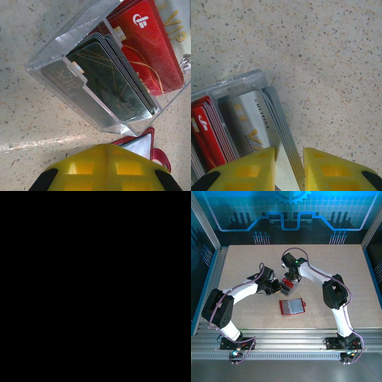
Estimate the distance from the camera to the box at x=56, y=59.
The box at x=56, y=59 sits about 9.6 cm away.
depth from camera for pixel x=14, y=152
Somewhere near 13.3 cm.
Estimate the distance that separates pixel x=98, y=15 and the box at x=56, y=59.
My estimate is 3.8 cm.
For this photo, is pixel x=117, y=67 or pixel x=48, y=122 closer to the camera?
Pixel x=117, y=67 is nearer the lens.
